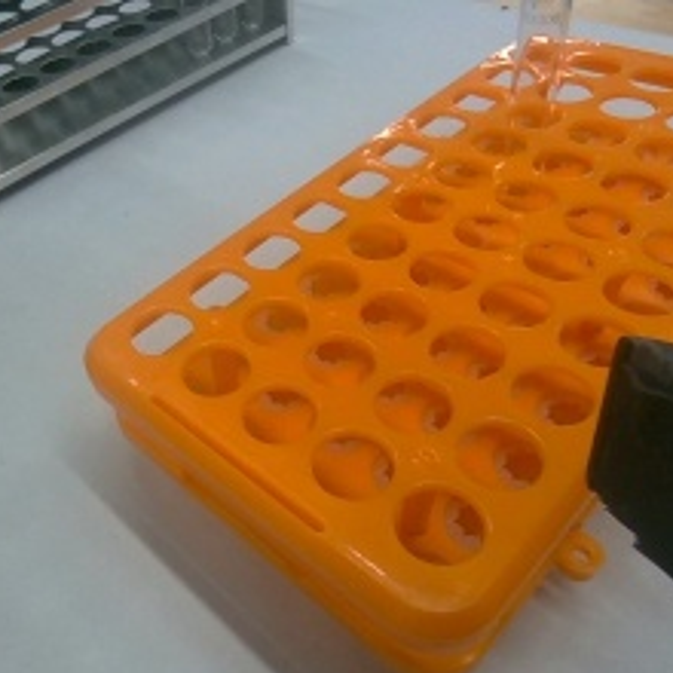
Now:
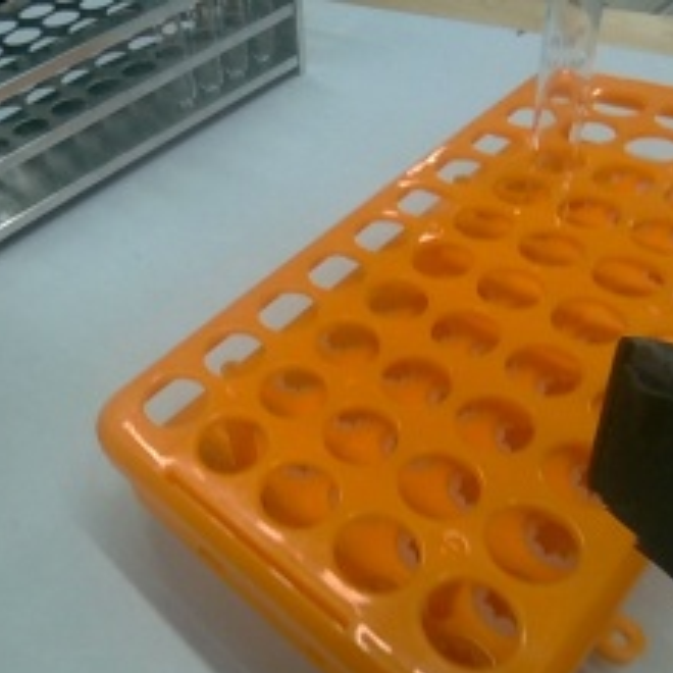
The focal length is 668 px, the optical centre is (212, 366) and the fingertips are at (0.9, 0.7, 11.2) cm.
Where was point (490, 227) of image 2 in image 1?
[469, 178]
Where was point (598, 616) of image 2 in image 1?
[558, 517]
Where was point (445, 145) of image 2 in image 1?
[428, 103]
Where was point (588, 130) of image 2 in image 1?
[565, 90]
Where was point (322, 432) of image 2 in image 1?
[303, 360]
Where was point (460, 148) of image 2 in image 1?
[442, 106]
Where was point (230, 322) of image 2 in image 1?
[218, 262]
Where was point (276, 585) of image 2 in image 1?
[255, 496]
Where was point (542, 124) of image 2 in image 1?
[520, 85]
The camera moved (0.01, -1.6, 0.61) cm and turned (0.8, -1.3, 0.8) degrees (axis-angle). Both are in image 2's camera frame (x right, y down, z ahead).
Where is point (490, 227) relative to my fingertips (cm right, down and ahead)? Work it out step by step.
Match in image 1: (469, 178)
Lens distortion: small
Corrected for the turn = (469, 178) rotated by (-0.8, 1.3, -0.8) degrees = (483, 183)
Parallax in y = 183 - 227 = -44 px
Pixels from centre = 183 - 366 = -183 px
Depth = (focal length × move down - pixels from centre × move ahead) / parallax = (668 × (-1.6) - (-183) × 0.61) / (-44) = (-1068.8 - (-111.63)) / (-44) = -957.17 / (-44) = 21.8 cm
Right of the camera = (x - centre x) × depth / focal length = (490 - 212) × 21.8 / 668 = 9.1 cm
Down from the camera = (y - centre y) × depth / focal length = (227 - 366) × 21.8 / 668 = -4.5 cm
Offset = (right, down, depth) - fingertips = (9.1, -4.5, 21.8) - (0.9, 0.7, 11.2) = (8.2, -5.2, 10.6) cm
Between the fingers? no
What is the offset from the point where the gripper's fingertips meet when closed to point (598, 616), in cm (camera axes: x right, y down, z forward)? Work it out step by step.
Match in image 1: (558, 517)
Lens distortion: small
Corrected for the turn = (558, 517) rotated by (-0.8, 1.3, -0.8) degrees = (581, 524)
Parallax in y = 524 - 616 = -92 px
Pixels from centre = 524 - 366 = 158 px
Depth = (focal length × move down - pixels from centre × move ahead) / parallax = (668 × (-1.6) - 158 × 0.61) / (-92) = (-1068.8 - 96.38) / (-92) = -1165.18 / (-92) = 12.7 cm
Right of the camera = (x - centre x) × depth / focal length = (598 - 212) × 12.7 / 668 = 7.3 cm
Down from the camera = (y - centre y) × depth / focal length = (616 - 366) × 12.7 / 668 = 4.8 cm
Offset = (right, down, depth) - fingertips = (7.3, 4.8, 12.7) - (0.9, 0.7, 11.2) = (6.4, 4.1, 1.5) cm
Between the fingers? no
